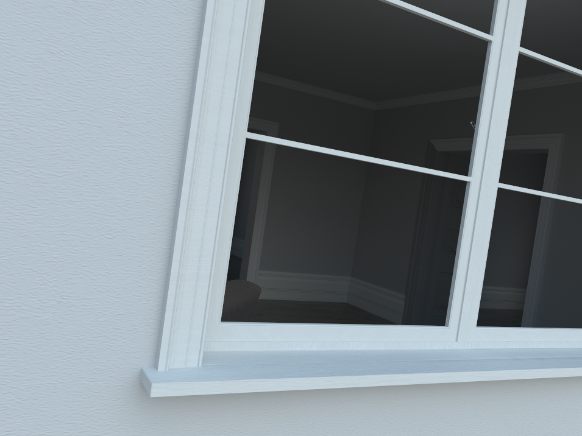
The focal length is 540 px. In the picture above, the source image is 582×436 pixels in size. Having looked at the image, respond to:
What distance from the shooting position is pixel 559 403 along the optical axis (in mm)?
2300

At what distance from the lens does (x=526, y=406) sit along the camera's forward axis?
86.7 inches

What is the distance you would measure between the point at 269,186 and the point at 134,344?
5.28 metres

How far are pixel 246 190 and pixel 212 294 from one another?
936cm

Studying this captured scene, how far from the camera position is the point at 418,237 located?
6.26 metres

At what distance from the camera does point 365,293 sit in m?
7.00

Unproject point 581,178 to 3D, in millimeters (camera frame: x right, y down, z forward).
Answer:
(2470, -335, 4572)

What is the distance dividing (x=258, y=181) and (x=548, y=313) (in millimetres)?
3570

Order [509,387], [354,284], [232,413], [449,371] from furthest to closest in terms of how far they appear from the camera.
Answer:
[354,284] > [509,387] > [449,371] > [232,413]

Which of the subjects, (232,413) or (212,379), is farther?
(232,413)

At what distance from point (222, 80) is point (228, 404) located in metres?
0.93

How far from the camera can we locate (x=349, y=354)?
1.86 meters

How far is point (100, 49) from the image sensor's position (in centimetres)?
134

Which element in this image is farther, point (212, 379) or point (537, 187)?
point (537, 187)

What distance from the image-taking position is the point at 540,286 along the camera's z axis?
4795 mm

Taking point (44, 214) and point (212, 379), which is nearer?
point (44, 214)

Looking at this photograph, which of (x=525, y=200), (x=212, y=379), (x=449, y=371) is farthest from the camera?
(x=525, y=200)

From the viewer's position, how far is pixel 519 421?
219cm

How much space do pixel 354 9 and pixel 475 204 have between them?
238 cm

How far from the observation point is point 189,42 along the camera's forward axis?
1.43 meters

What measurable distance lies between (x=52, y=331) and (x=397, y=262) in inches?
219

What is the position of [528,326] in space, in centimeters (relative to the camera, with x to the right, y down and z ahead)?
(214, 98, 484)

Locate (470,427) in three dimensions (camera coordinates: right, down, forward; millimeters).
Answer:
(687, 803, 2061)
